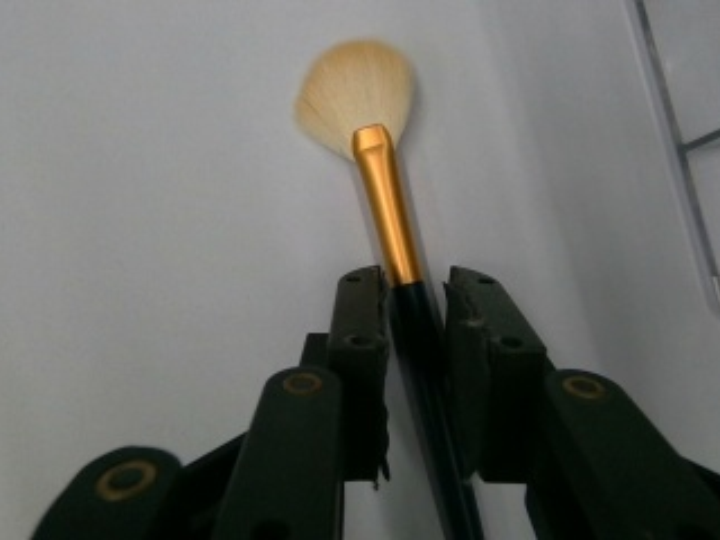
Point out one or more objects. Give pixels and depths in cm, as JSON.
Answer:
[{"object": "fan makeup brush", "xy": [385, 192], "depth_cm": 10.6}]

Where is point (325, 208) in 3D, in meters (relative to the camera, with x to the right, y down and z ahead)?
(-0.008, -0.014, 0.112)

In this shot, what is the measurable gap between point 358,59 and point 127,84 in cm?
5.4

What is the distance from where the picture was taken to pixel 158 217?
0.112m

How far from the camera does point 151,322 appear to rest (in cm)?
11.1

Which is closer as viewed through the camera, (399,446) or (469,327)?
(469,327)

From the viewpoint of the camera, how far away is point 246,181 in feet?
0.368

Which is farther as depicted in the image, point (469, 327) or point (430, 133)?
point (430, 133)

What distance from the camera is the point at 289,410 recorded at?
0.062 m

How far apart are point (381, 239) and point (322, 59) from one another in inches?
1.68

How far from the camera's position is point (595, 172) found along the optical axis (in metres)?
0.113

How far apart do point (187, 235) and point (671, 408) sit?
0.388 ft

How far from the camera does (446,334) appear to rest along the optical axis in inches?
3.63

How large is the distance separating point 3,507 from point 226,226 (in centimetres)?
8.0

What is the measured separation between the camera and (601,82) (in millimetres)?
113

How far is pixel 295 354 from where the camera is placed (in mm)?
111

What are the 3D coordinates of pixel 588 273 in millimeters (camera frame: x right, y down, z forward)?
(53, 1, 112)
